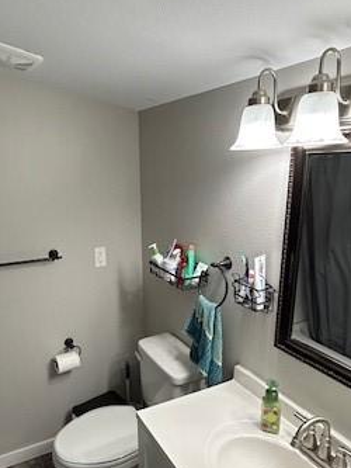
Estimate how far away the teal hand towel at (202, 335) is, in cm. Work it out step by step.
Edge pixels: (202, 295), (207, 386)
Real size ≈ 37.9 cm
Size in pixels = sqrt((207 - 202)^2 + (386 - 295)^2) = 91 px
Focal length ≈ 360 px
Depth = focal length * real size / size in pixels = 360 * 37.9 / 91 = 149.9 cm
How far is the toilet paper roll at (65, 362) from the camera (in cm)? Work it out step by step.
Edge pixels: (52, 365), (81, 359)
Real size ≈ 16.3 cm
Size in pixels = sqrt((81 - 52)^2 + (365 - 359)^2) = 30 px
Depth = focal length * real size / size in pixels = 360 * 16.3 / 30 = 195.6 cm
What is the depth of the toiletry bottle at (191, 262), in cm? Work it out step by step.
Edge pixels: (192, 246), (187, 279)
Real size ≈ 14.8 cm
Size in pixels = sqrt((192 - 187)^2 + (279 - 246)^2) = 33 px
Depth = focal length * real size / size in pixels = 360 * 14.8 / 33 = 161.5 cm
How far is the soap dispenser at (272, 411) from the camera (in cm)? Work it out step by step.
Edge pixels: (274, 380), (269, 433)
Real size ≈ 17.9 cm
Size in pixels = sqrt((274 - 269)^2 + (433 - 380)^2) = 53 px
Depth = focal length * real size / size in pixels = 360 * 17.9 / 53 = 121.6 cm
